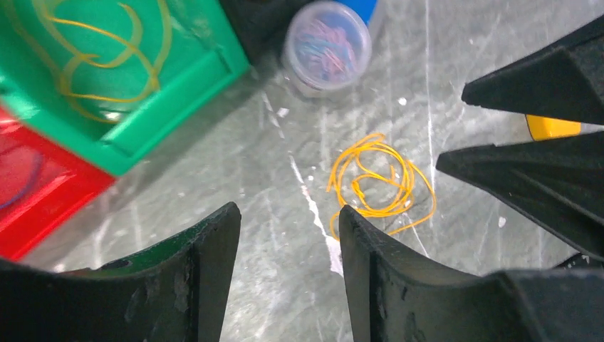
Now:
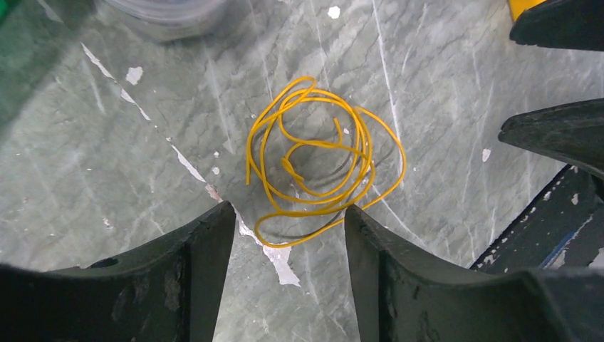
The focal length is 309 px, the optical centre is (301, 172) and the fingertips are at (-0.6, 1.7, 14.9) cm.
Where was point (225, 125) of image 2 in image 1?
[323, 152]
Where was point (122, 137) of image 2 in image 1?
[266, 144]
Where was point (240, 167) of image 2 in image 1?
[325, 180]
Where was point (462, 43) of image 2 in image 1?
[488, 137]
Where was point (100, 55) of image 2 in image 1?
[270, 99]
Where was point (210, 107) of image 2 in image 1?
[317, 139]
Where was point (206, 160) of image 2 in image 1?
[306, 170]
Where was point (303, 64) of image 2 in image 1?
[377, 127]
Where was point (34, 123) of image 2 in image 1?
[227, 125]
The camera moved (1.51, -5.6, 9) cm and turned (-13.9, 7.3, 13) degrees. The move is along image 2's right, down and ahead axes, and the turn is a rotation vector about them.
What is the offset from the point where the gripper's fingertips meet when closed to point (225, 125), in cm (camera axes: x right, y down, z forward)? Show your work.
Match in image 1: (323, 152)
Lens distortion: small
With the camera's turn undone = (323, 152) rotated by (13.9, -7.3, -13) degrees = (270, 74)
Parallax in y = 74 − 125 = -51 px
Pixels from centre = 74 − 172 = -98 px
Depth = (focal length × move down − pixels from centre × move ahead) / parallax = (309 × (-5.6) − (-98) × 9) / (-51) = (-1730.4 − (-882)) / (-51) = -848.4 / (-51) = 16.6 cm
Right of the camera = (x − centre x) × depth / focal length = (225 − 301) × 16.6 / 309 = -4.1 cm
Down from the camera = (y − centre y) × depth / focal length = (125 − 172) × 16.6 / 309 = -2.5 cm
Offset = (right, down, depth) − fingertips = (-4.1, -2.5, 16.6) − (-0.6, 1.7, 14.9) = (-3.5, -4.2, 1.7) cm
Between the fingers? no
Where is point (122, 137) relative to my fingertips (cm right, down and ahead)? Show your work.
Match in image 1: (266, 144)
Lens distortion: small
With the camera's turn undone = (266, 144) rotated by (13.9, -7.3, -13) degrees = (208, 78)
Parallax in x = 208 − 122 = 86 px
Pixels from centre = 208 − 301 = -93 px
Depth = (focal length × move right − pixels from centre × move ahead) / parallax = (309 × 1.51 − (-93) × 9) / 86 = (466.59 − (-837)) / 86 = 1303.59 / 86 = 15.2 cm
Right of the camera = (x − centre x) × depth / focal length = (122 − 301) × 15.2 / 309 = -8.8 cm
Down from the camera = (y − centre y) × depth / focal length = (137 − 172) × 15.2 / 309 = -1.7 cm
Offset = (right, down, depth) − fingertips = (-8.8, -1.7, 15.2) − (-0.6, 1.7, 14.9) = (-8.2, -3.4, 0.3) cm
Between the fingers? no
